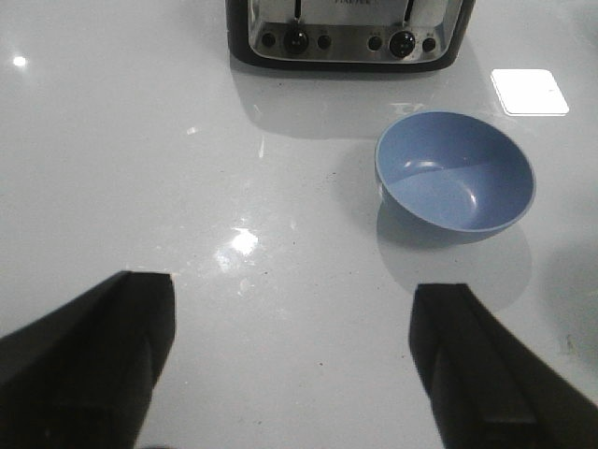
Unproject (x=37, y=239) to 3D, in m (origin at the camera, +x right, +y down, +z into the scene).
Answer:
(-0.226, 0.031, 0.399)

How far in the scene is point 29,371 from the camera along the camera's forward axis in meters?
0.07

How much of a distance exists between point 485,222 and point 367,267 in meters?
0.11

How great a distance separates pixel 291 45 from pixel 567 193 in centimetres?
32.1

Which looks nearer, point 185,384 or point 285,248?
point 185,384

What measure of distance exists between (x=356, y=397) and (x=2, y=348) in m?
0.30

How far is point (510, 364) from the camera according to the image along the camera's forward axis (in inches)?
3.18

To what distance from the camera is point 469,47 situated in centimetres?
58.8

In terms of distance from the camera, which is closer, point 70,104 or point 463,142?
point 463,142

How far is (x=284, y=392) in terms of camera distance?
0.34 meters

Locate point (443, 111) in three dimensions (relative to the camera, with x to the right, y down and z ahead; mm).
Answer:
(135, -86, 433)

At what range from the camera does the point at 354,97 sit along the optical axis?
0.52 metres

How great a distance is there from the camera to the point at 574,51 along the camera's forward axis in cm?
59.1

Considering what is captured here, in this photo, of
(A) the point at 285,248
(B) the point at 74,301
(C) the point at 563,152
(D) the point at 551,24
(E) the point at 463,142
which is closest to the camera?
(B) the point at 74,301

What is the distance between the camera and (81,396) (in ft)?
0.24

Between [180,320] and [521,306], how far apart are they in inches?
10.97

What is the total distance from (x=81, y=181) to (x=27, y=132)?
0.307ft

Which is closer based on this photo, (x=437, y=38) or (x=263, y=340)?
(x=263, y=340)

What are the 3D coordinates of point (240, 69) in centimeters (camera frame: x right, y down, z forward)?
(-7.0, -15.8, 54.3)

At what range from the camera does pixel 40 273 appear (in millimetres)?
381

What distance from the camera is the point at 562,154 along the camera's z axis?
19.10 inches

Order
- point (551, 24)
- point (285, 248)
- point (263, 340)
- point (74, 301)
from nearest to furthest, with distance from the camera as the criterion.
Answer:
point (74, 301)
point (263, 340)
point (285, 248)
point (551, 24)

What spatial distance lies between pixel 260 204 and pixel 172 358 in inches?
6.11
